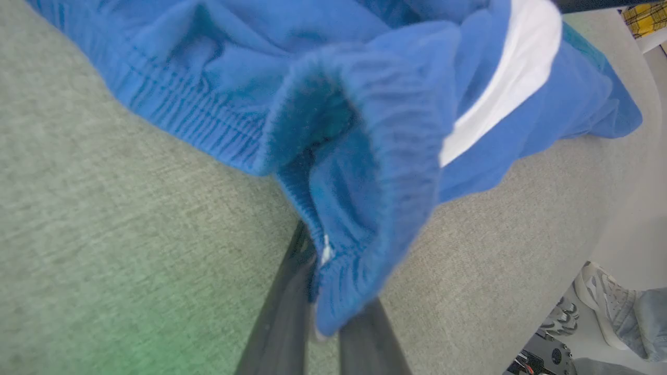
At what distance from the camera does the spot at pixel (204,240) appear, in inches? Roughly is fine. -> ~3 in
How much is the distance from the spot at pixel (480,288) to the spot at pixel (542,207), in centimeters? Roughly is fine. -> ~7 cm
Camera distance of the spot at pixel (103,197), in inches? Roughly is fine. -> ~3 in
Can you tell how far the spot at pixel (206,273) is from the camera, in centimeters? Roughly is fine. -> ~8 cm
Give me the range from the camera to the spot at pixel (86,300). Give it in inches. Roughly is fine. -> ~3 in
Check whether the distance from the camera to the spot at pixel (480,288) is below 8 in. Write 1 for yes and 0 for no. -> 1
